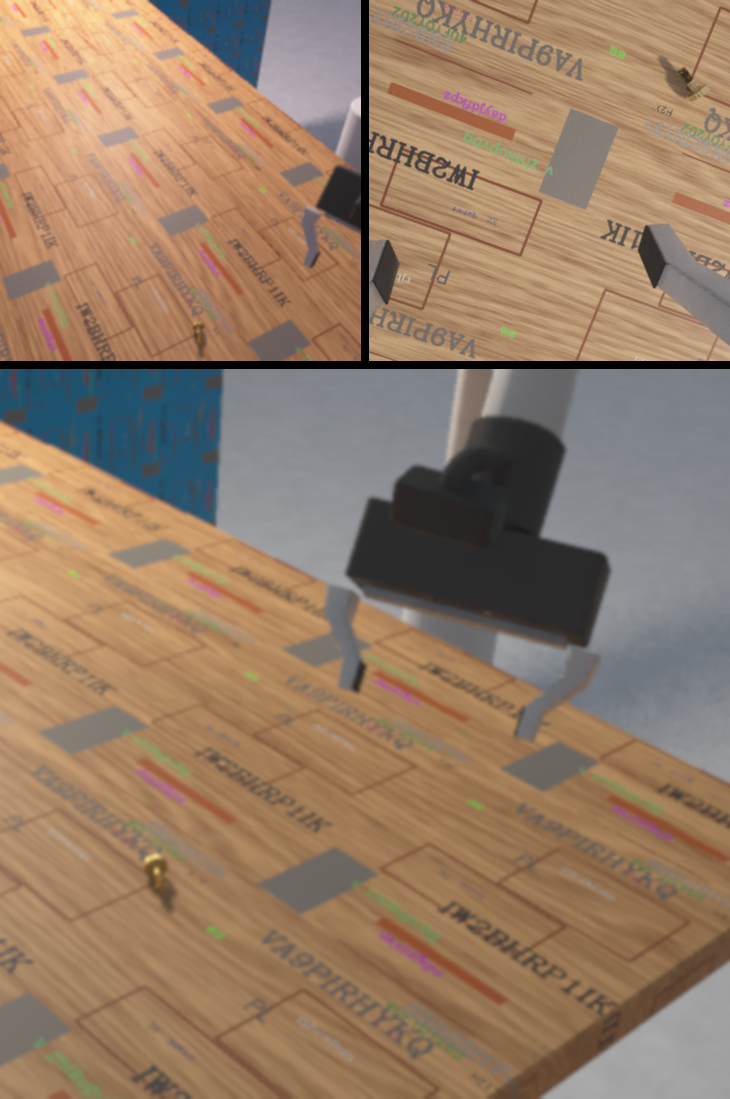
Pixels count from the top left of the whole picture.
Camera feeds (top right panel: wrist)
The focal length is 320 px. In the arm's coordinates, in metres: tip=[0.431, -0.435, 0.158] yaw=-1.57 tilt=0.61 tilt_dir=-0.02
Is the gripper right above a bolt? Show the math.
Bolt: pixel (692, 85)
Spot straight below the gripper: (513, 201)
Gap right in the image ≈ 0.131 m
Gap up in the image ≈ 0.077 m
Image right, in the arm's axes = (cos(yaw), sin(yaw)) = (cos(-1.57), sin(-1.57)) = (0.001, -1.000)
Image up, in the arm's axes = (-sin(yaw), cos(yaw)) = (1.000, 0.001)
Move = gap right × image right + gap up × image up = 0.131 × (0.001, -1.000) + 0.077 × (1.000, 0.001) = (0.077, -0.131) m
Goal = tip + move = (0.431, -0.435) + (0.077, -0.131) = (0.508, -0.566) m
Length of the move = √(0.077² + (-0.131)²) = 0.152 m
Lined up (within 0.02 m)? 0.152 ≥ 0.02, so no
